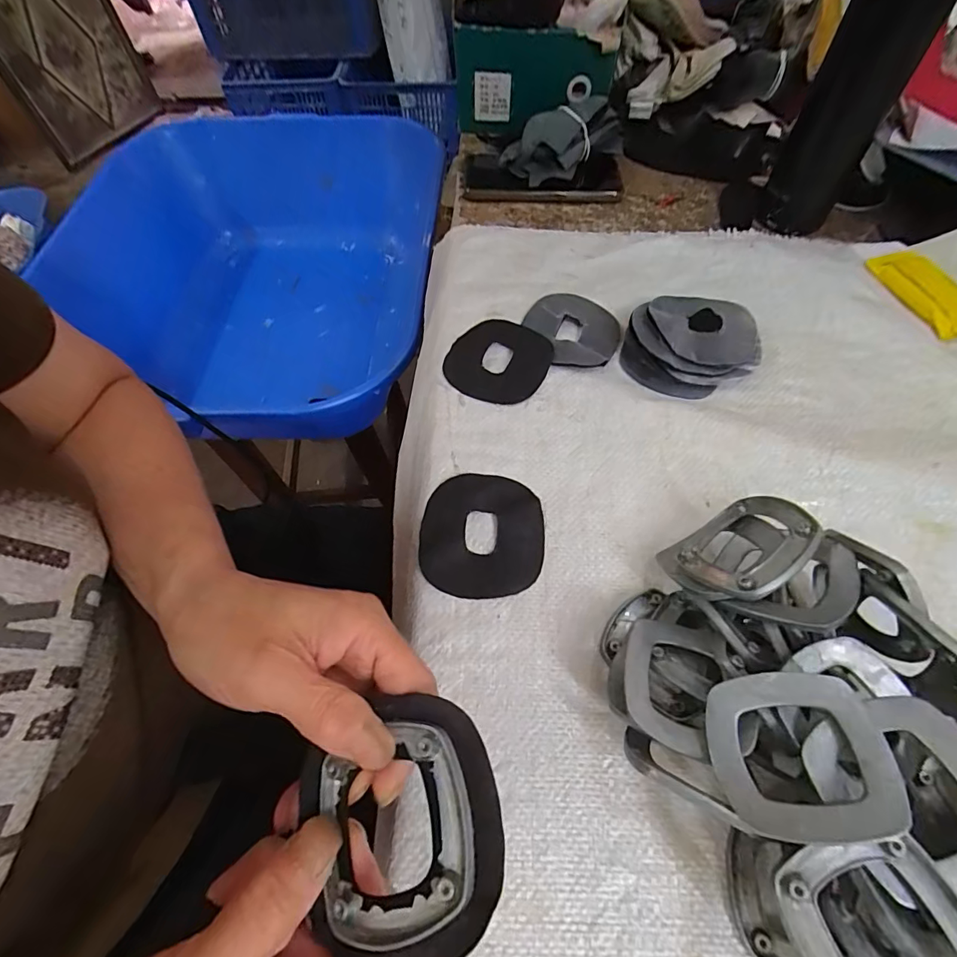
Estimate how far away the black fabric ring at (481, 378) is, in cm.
36.6
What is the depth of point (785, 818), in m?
0.179
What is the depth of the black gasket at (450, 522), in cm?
29.3
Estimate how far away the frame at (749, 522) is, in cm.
25.1
